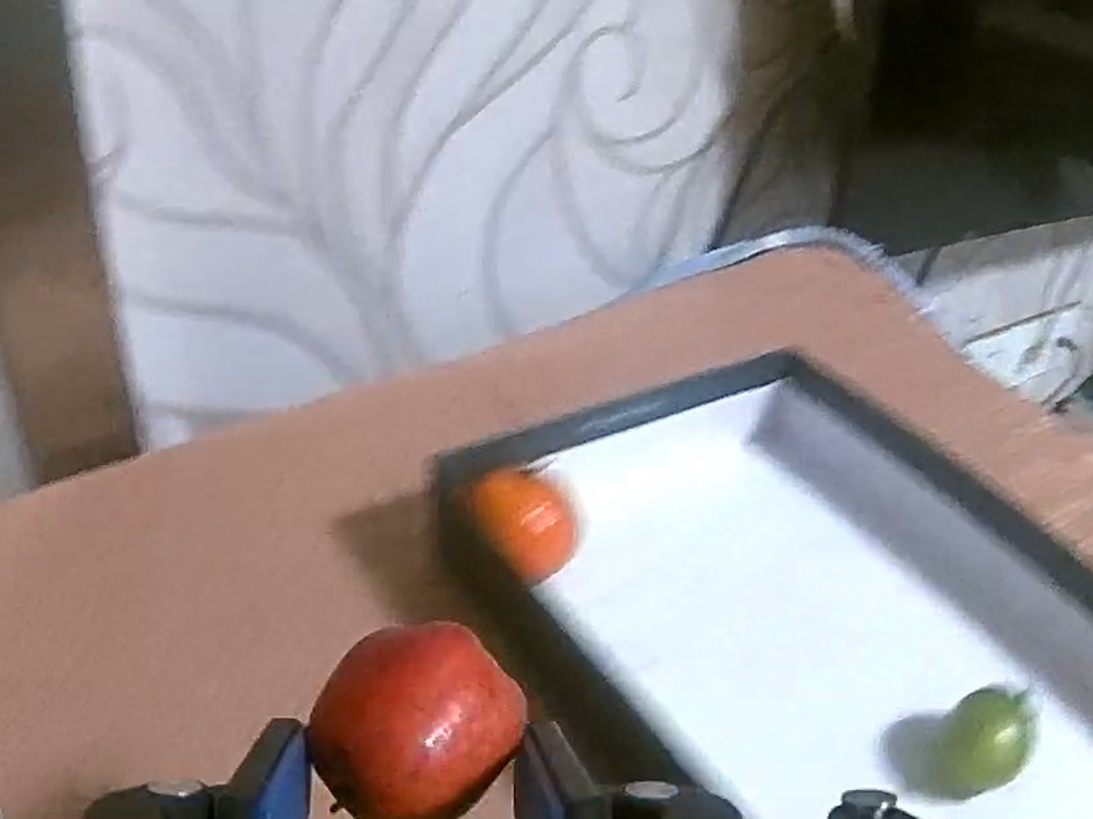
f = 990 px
**would the red fruit located at (413, 725) be more than 40mm across**
no

**camera to the red fruit located at (413, 725) distance pls
In millimeters, please. Just the number.**
133

